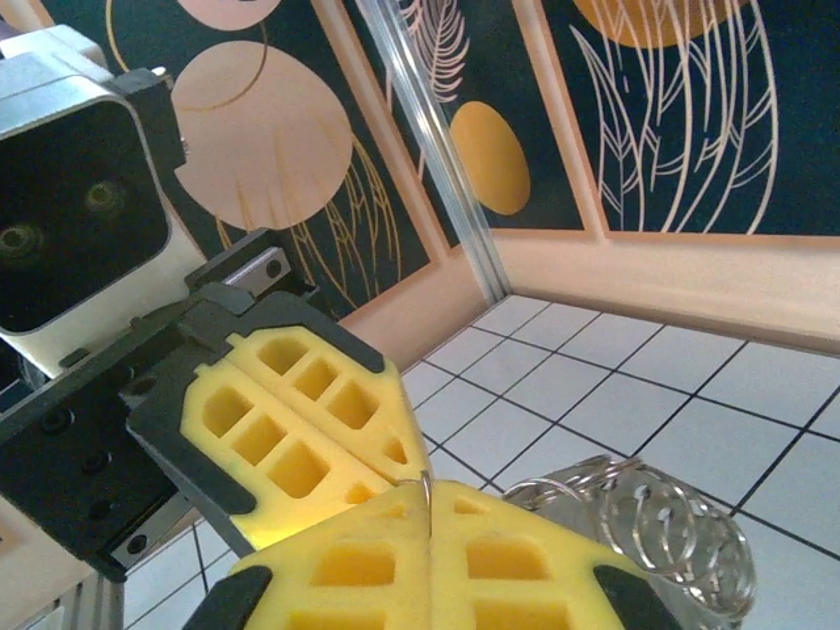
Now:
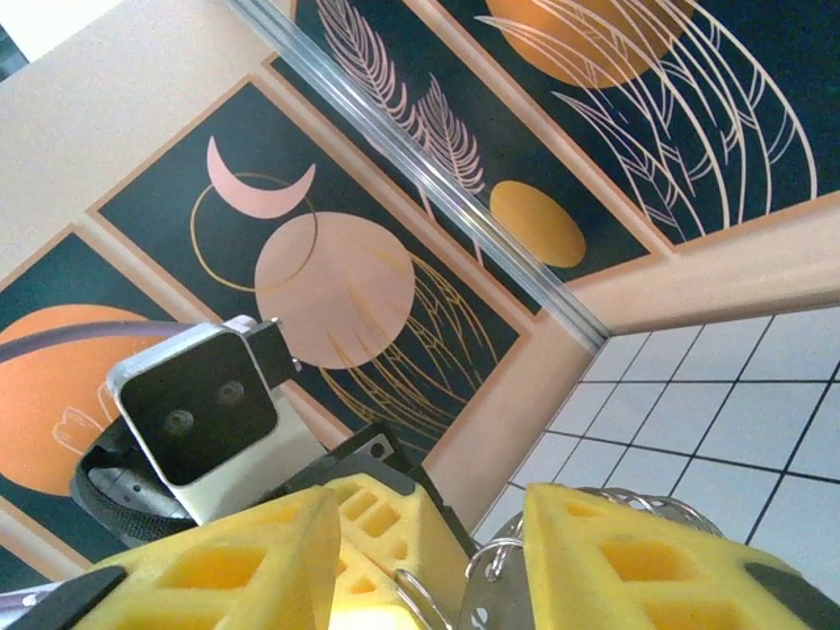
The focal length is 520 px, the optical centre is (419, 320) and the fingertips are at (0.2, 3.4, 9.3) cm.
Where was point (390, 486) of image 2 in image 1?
[349, 354]
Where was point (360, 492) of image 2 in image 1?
[309, 357]
